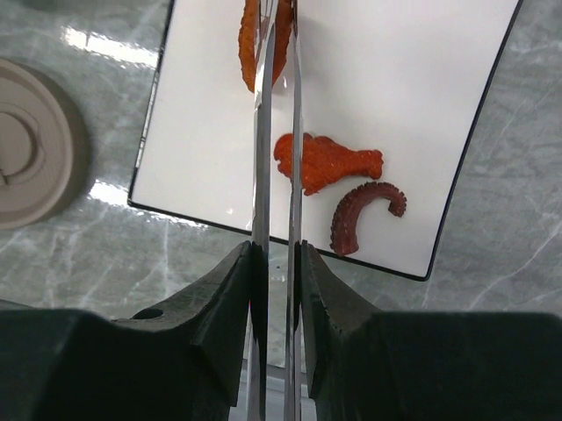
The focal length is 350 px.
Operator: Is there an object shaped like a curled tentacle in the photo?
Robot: Yes, there is.
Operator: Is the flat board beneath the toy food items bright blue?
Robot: No, it is white with a dark edge.
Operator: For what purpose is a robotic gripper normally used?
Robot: It is normally used to grasp and move objects.
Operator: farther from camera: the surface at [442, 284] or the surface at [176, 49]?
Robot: the surface at [442, 284]
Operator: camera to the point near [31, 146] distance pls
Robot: 22.8 cm
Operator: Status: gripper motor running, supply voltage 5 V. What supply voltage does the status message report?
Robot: The status message reports a supply voltage of 5 V.
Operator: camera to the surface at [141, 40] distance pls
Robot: 23.4 cm
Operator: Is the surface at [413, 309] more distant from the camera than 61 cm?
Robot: nope
